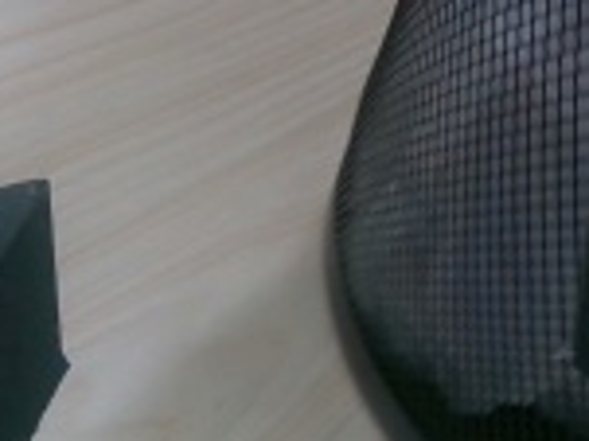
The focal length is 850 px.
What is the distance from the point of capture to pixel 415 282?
0.671 feet

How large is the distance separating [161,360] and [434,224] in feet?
0.256

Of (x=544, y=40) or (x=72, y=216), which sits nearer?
(x=544, y=40)

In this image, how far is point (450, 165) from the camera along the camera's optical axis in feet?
0.602

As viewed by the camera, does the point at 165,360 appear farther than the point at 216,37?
No

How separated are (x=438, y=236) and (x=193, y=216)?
0.083m

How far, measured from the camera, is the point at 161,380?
213mm

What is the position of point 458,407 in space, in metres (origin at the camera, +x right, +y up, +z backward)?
(0.038, -0.044, -0.204)

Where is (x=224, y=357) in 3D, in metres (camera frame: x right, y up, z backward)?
(-0.019, -0.036, -0.222)

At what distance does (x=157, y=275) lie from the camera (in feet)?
0.760

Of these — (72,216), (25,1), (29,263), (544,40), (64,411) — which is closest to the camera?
(29,263)

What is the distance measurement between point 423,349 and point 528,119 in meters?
0.069

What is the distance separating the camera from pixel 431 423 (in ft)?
0.706

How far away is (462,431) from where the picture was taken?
0.206m

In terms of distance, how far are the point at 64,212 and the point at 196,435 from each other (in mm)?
74

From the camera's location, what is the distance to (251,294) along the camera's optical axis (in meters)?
0.236

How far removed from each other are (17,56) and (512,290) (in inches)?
6.86

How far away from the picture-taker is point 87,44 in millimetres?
278

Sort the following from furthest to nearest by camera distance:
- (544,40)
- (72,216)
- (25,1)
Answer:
(25,1), (72,216), (544,40)

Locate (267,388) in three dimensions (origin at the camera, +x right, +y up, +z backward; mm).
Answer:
(-7, -43, -221)

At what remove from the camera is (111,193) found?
0.803 ft

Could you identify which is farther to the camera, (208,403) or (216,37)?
(216,37)

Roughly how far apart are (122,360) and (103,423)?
17 millimetres
